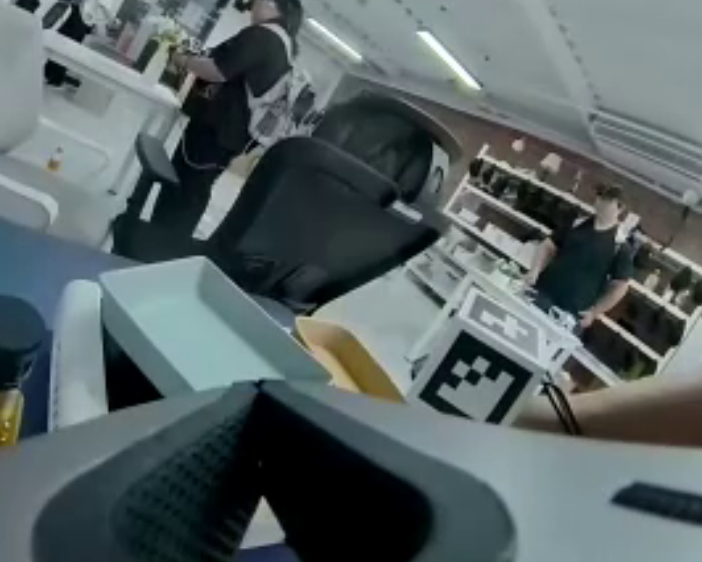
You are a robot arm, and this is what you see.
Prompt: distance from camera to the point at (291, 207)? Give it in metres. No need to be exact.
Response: 0.68 m.

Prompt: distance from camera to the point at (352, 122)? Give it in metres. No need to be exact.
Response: 0.66 m.

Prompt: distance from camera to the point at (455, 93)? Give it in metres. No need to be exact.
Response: 4.77 m.

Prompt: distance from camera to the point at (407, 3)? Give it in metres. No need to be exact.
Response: 3.89 m.

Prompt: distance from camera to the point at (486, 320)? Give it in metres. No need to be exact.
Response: 0.27 m.

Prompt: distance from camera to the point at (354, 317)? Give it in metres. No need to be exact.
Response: 3.03 m.

